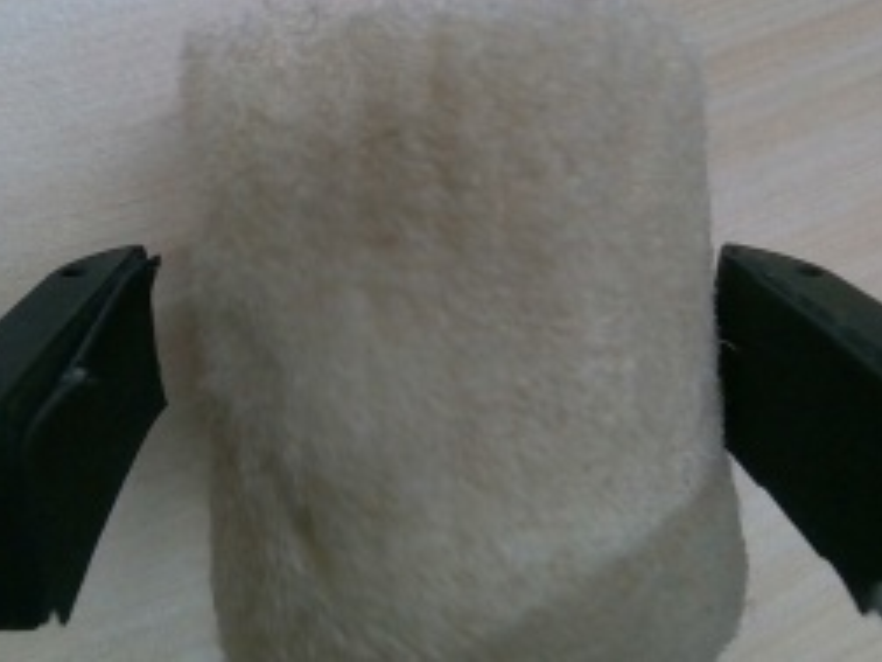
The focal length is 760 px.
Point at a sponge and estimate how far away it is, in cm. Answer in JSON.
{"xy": [477, 506], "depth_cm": 7.0}
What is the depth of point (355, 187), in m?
0.07
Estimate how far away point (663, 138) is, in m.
0.08
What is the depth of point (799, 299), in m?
0.08
